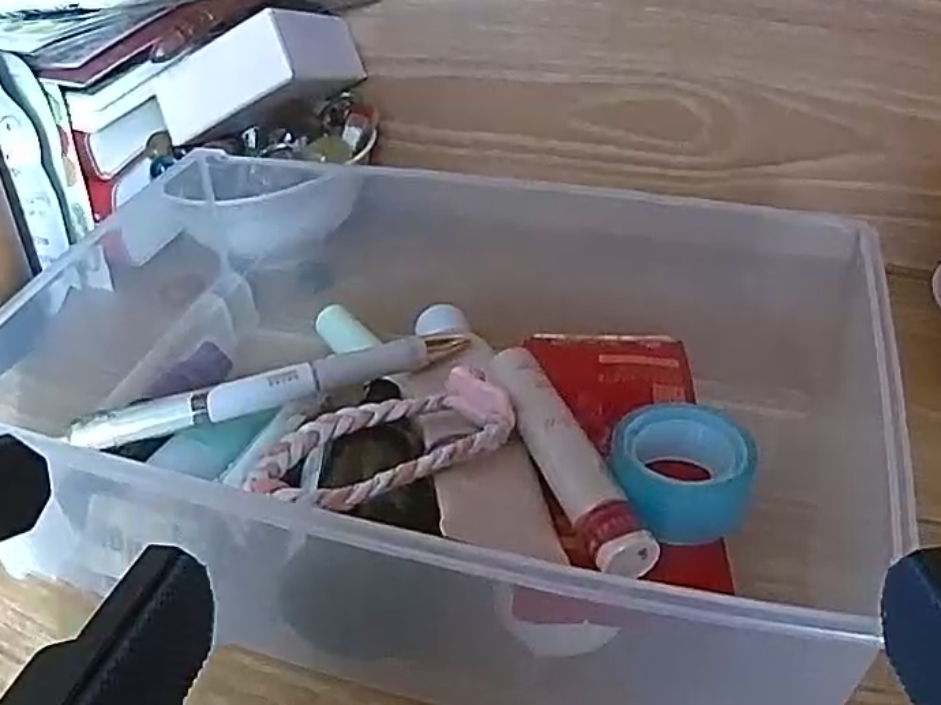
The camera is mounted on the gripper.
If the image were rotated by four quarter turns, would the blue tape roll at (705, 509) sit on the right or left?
Right.
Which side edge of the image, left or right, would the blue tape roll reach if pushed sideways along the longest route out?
Left.
